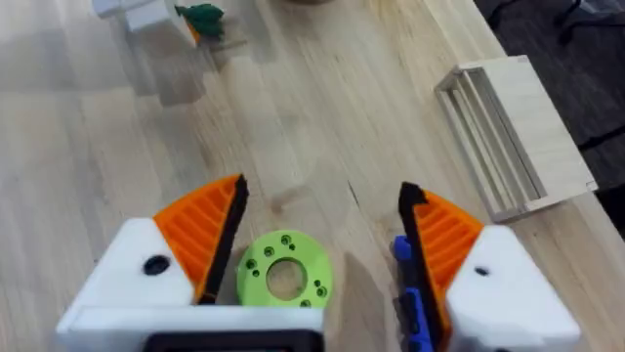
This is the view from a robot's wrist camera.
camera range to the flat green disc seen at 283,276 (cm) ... 33.7
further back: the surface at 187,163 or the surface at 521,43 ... surface at 521,43
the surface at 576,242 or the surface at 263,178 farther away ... surface at 576,242
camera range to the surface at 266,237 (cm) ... 32.9
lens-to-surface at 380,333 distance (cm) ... 34.3
